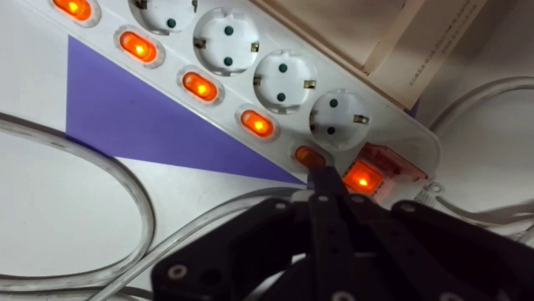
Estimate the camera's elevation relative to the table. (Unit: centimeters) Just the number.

23.2

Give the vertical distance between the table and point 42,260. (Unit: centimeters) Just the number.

0.0

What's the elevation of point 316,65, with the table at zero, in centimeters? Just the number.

3.9

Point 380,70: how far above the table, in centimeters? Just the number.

3.0

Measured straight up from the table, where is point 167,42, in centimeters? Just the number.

3.9

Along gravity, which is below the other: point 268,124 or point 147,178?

point 147,178

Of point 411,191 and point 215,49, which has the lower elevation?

point 215,49

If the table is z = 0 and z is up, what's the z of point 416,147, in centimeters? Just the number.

4.3

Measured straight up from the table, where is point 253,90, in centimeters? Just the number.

4.0

